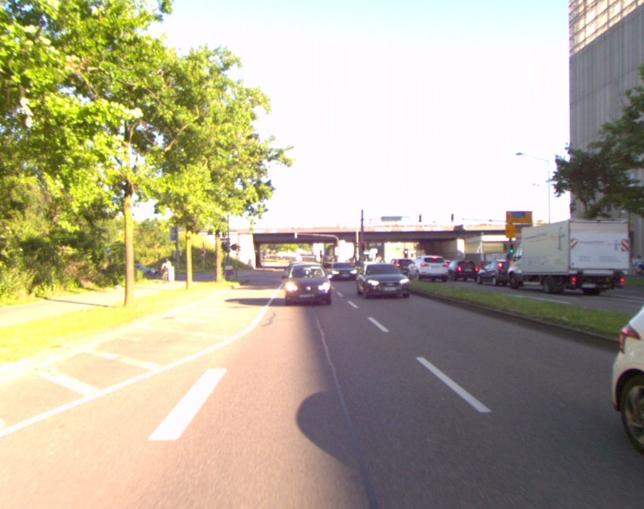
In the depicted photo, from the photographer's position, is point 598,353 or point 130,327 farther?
point 130,327

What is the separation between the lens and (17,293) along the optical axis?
20.0 meters

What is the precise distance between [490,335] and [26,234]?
2584 cm

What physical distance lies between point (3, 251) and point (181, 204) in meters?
6.77

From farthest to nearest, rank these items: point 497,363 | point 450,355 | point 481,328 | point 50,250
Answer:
1. point 50,250
2. point 481,328
3. point 450,355
4. point 497,363

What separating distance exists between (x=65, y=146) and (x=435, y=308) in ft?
38.1

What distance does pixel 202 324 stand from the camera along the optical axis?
14.4m

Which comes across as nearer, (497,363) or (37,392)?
(37,392)

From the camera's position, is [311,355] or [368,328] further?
[368,328]

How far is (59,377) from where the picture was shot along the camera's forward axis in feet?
26.4

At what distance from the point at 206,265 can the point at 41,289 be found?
152ft

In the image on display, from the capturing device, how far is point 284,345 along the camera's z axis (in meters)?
10.5

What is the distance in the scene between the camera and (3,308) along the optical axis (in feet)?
58.3

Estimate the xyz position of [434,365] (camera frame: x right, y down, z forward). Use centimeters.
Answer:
(171, 171, 822)

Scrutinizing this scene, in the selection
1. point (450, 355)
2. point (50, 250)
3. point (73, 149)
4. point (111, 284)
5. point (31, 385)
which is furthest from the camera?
point (111, 284)

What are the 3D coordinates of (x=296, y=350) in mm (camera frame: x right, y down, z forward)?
(-522, 1838, 10113)

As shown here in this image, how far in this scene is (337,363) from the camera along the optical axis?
27.8ft

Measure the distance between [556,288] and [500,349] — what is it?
1368 centimetres

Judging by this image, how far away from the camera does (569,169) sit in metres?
36.0

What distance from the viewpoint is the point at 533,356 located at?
882 cm

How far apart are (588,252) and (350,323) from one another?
11440 millimetres

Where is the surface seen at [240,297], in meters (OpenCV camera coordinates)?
(-3.98, 2.06, 25.34)

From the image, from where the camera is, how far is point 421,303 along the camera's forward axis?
19.0 metres
